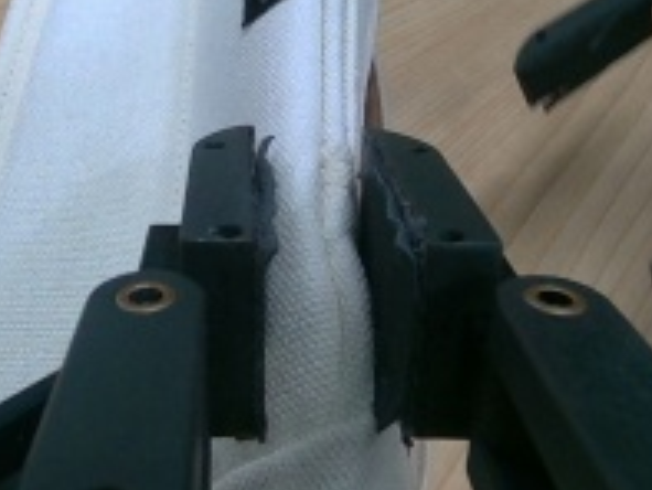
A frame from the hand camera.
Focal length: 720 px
Would the spot at pixel <574, 319> be farther from the viewpoint than the white cloth at <127, 104>? (yes/no) -> No
Which has the larger depth value, the spot at pixel <57, 1> or the spot at pixel <167, 309>? Answer in a sentence. -> The spot at pixel <57, 1> sits farther back.
Please determine whether the spot at pixel <372, 216> is closer to the camera than the spot at pixel <392, 1>. (yes/no) -> Yes
How far is the spot at pixel <369, 342> away from the spot at pixel <57, 1>? A rough figure will do. Tell me briefly. -> About 17cm.
Tell me the distance between the camera and the spot at pixel <375, 144>. A rough figure will do. Tell me briefly. -> 11cm from the camera.
What is the Euclidean distance between the white cloth at <127, 104> and the spot at pixel <372, 216>? A rough figure will do. Answer in a sentence. -> The distance is about 12cm.
